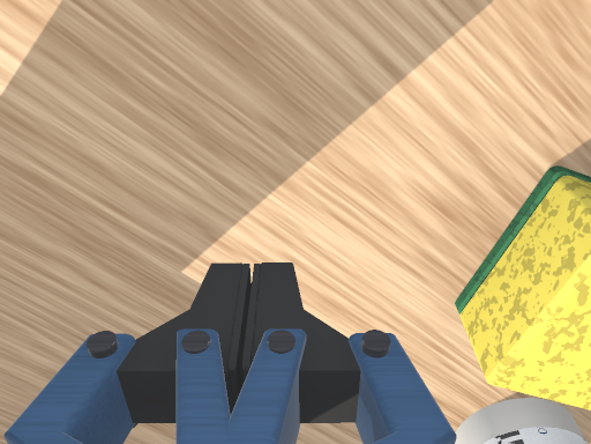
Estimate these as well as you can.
> Which is closer to the gripper's fingertips, pixel (201, 68) or pixel (485, 384)?
pixel (201, 68)
> gripper has to go right for pixel (73, 164)?
No.
> How far ahead, along the approach direction, is pixel (73, 164) from the gripper fingers in cm? Just the number.
6.5
